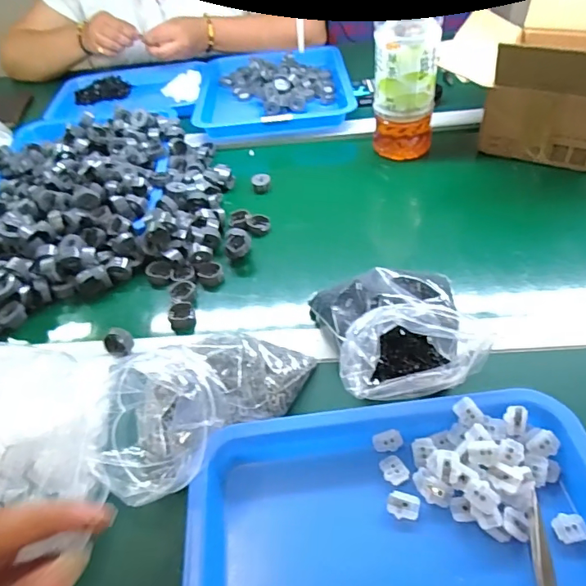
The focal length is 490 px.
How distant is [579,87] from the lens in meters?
0.57

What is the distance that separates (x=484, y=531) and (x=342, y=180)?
0.59m

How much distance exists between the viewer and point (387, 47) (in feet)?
2.03

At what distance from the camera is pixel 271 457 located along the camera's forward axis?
38.4cm

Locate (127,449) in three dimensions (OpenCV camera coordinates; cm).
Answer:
(-13.0, 12.3, 38.6)

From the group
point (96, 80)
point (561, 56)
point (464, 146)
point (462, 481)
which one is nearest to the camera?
point (462, 481)

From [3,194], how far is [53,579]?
1.964 ft

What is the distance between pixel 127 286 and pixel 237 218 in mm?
160

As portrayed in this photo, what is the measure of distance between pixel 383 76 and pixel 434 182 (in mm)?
190

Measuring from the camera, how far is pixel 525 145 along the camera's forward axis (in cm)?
66.2

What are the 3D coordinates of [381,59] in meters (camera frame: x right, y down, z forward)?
(0.115, -0.303, 0.637)

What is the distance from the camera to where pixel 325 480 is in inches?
14.66

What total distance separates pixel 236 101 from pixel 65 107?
1.046ft

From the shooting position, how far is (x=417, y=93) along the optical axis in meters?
0.64

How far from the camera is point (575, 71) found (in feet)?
1.85

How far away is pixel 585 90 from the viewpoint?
1.878 feet

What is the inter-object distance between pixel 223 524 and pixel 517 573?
19.4 centimetres

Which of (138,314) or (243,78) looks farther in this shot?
(243,78)

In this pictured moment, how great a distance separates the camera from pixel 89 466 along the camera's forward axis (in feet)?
1.17

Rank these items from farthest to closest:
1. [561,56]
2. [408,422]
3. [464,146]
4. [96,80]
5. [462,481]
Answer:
[96,80] → [464,146] → [561,56] → [408,422] → [462,481]

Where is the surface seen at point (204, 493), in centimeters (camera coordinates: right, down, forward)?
(-6.3, 14.2, 34.8)

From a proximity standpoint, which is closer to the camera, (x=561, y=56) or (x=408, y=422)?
(x=408, y=422)

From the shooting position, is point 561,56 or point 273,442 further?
point 561,56
